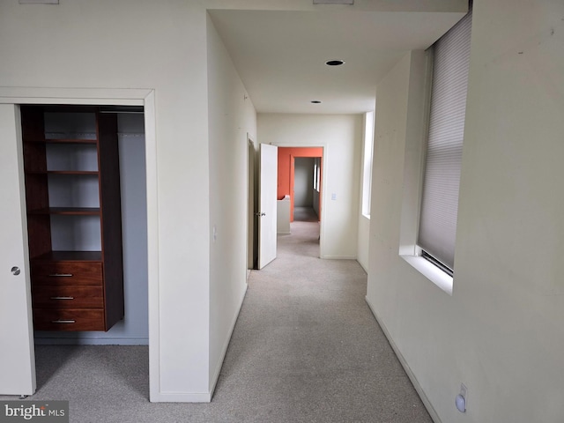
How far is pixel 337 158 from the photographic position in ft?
19.9

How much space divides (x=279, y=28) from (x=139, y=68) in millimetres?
930

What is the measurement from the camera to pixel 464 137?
190 cm

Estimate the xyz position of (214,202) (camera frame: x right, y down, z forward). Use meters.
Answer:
(-0.46, -0.06, 2.43)

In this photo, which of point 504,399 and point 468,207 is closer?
point 504,399

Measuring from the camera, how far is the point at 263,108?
548 centimetres

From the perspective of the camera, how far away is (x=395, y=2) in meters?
2.08

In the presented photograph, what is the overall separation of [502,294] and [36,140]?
3.03 metres

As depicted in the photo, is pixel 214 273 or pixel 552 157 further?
pixel 214 273

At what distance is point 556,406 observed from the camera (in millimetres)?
1197

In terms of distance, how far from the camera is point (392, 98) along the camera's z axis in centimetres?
327

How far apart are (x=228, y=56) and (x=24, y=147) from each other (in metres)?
1.67

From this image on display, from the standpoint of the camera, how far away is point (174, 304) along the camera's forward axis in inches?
89.3

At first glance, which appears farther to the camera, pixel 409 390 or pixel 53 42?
pixel 409 390

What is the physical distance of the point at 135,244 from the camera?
9.74ft

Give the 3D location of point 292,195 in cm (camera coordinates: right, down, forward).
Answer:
(29, -47, 1019)

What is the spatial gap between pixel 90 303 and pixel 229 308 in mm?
1126

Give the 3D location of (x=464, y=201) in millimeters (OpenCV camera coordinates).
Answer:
(971, -54, 1883)

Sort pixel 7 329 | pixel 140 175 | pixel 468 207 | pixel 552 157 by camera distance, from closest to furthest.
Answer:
pixel 552 157 → pixel 468 207 → pixel 7 329 → pixel 140 175

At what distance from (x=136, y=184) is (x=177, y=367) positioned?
146 centimetres

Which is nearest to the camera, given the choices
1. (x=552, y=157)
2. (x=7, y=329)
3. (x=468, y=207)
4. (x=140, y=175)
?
(x=552, y=157)

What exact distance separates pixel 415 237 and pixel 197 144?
1.91 meters

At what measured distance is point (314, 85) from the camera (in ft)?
12.8
